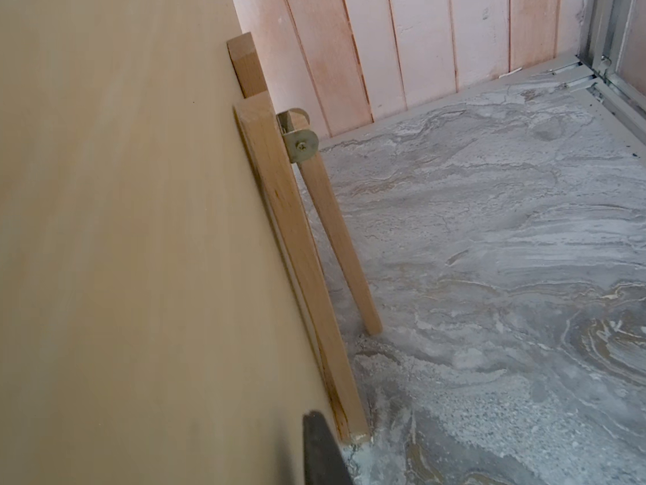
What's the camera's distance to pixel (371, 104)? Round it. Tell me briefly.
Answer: Approximately 55 cm.
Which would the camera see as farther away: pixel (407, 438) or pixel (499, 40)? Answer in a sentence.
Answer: The farther one is pixel (499, 40).
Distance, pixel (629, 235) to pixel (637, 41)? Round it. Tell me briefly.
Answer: Close to 26 cm.
